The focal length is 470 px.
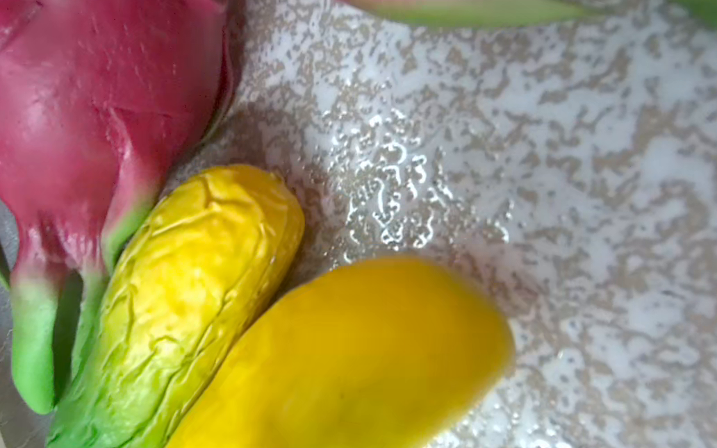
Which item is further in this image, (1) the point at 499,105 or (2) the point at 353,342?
(1) the point at 499,105

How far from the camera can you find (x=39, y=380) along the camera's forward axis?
0.16 metres

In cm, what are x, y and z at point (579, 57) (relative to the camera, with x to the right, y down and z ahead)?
(5.8, -4.1, 13.2)

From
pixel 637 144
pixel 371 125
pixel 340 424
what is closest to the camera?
pixel 340 424

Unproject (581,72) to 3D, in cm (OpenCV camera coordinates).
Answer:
(5.8, -3.8, 13.2)

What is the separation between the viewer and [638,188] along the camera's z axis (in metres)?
0.13

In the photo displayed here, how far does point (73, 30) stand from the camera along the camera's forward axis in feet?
0.34

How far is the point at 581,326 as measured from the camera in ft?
0.43

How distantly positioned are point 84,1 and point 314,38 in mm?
78

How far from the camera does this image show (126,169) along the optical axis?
0.420 feet

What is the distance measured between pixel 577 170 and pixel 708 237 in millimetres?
32

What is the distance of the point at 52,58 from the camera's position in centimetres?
10.6

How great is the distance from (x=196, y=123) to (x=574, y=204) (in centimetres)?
11.2

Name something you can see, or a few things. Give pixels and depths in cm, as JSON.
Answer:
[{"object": "yellow mango", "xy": [334, 398], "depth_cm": 10.7}, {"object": "speckled plate", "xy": [661, 253], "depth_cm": 12.5}, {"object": "green-and-yellow mango", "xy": [176, 319], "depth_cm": 13.2}]

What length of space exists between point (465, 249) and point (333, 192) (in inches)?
1.85

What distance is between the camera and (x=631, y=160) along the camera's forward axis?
12.8 cm

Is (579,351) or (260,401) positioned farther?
(579,351)

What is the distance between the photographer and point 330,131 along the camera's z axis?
0.16 meters
